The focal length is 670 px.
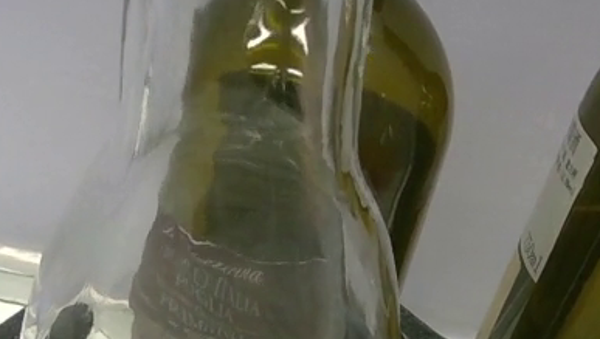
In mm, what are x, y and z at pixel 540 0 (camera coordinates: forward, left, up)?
(268, -90, 64)

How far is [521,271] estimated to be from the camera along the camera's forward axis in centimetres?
21.4

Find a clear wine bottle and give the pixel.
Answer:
[216, 225]

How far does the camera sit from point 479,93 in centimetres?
29.0

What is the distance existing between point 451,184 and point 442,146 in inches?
6.37

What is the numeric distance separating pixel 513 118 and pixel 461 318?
0.383 ft

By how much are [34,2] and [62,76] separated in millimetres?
35

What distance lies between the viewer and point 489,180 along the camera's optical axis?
0.31m

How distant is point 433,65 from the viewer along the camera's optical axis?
15.2 cm

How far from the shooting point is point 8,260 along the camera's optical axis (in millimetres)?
356

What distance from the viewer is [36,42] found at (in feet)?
0.98

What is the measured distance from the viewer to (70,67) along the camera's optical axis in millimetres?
303

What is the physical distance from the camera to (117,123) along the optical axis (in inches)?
12.49

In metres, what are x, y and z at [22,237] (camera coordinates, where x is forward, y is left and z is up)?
(0.361, 0.155, -0.038)
